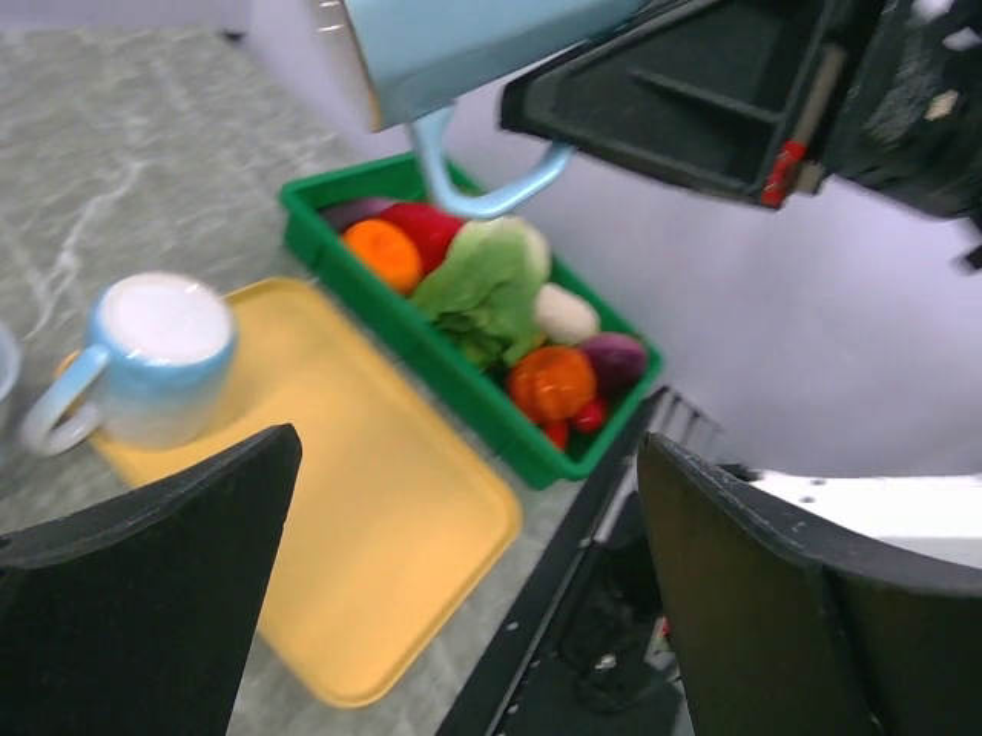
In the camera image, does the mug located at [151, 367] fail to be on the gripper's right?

yes

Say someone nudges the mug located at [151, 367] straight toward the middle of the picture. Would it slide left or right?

right

